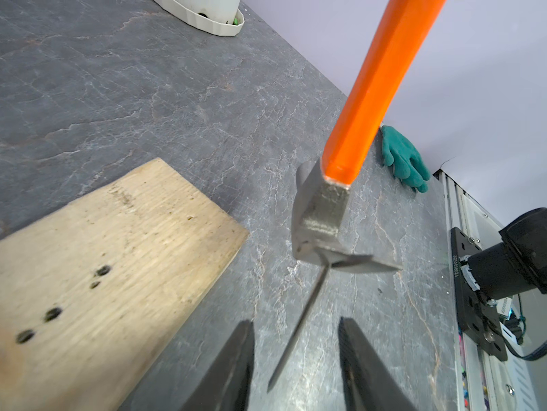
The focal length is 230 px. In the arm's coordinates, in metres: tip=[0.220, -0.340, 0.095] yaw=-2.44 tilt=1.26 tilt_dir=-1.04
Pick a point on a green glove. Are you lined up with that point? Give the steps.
Green glove: at (404, 163)
Spot straight below the gripper: (235, 368)
Offset right in the picture ≈ 0.243 m
Offset up in the picture ≈ 0.294 m
Picture right, in the arm's axes = (cos(yaw), sin(yaw)) = (cos(-2.44), sin(-2.44)) = (-0.764, -0.645)
Picture up, in the arm's axes = (-sin(yaw), cos(yaw)) = (0.645, -0.764)
Move = offset right × picture right + offset up × picture up = 0.243 × (-0.764, -0.645) + 0.294 × (0.645, -0.764) = (0.004, -0.381) m
New position = tip + move = (0.220, -0.340) + (0.004, -0.381) = (0.224, -0.721) m
Length of the move = √(0.004² + (-0.381)²) = 0.381 m
Lined up (within 0.02 m)? 0.381 ≥ 0.02, so no
